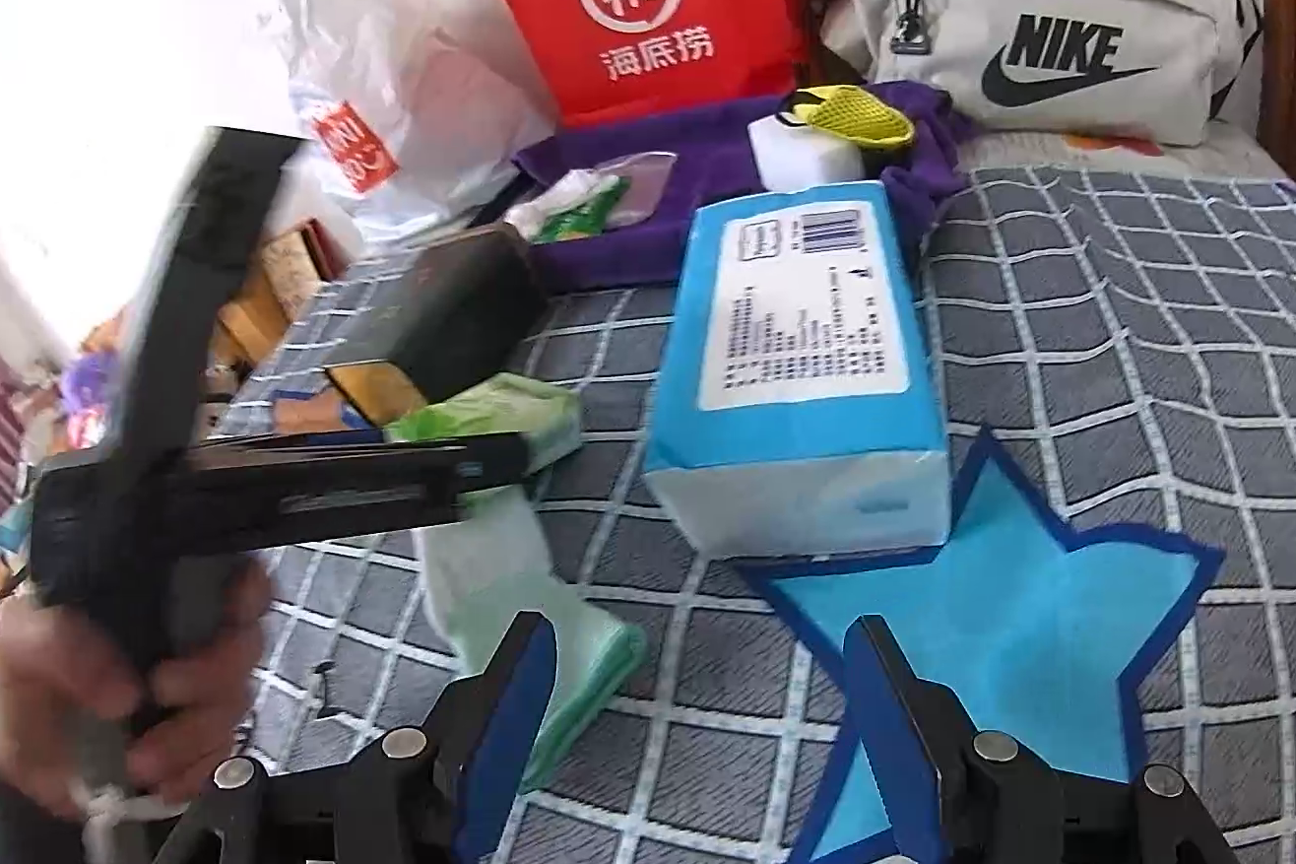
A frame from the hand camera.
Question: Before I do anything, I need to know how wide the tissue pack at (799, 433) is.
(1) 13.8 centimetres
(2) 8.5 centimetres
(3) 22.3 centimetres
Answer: 2

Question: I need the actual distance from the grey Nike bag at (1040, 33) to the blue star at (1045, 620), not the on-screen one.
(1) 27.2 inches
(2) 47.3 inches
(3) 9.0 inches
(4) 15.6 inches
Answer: 4

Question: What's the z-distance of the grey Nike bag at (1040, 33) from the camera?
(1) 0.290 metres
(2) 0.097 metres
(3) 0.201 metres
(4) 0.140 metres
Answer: 1

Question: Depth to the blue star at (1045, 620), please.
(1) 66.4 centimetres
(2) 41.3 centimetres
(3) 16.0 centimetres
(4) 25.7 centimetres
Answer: 3

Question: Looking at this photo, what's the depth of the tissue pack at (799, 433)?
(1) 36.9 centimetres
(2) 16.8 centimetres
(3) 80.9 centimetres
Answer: 2

